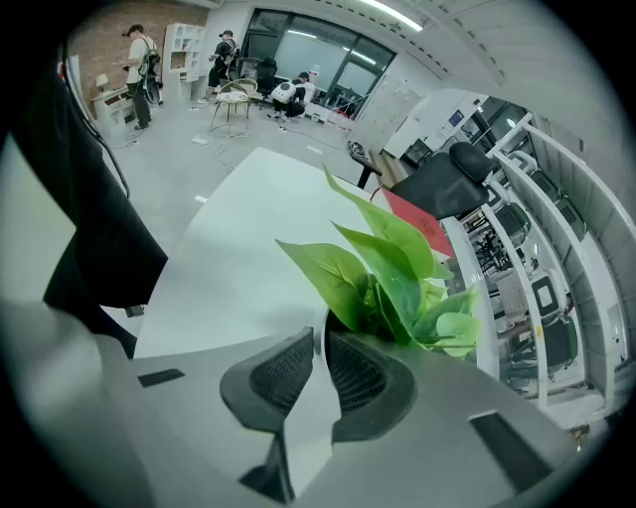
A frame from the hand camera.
The spot at x=224, y=202 lies at roughly 21.5 centimeters from the camera.
The camera sees the spot at x=262, y=326 at a depth of 16.3 centimeters.
A string stretched from the spot at x=388, y=175 to the spot at x=224, y=202 would measure 337.9 centimeters.
The spot at x=388, y=175 is at a depth of 274.4 centimeters.
The distance from the camera to the spot at x=245, y=132 is 188.7 centimeters.
Looking through the camera, the spot at x=443, y=173 is about 63.8 centimeters away.
The estimated depth of the spot at x=274, y=246 from the camera is 21.8 centimeters.
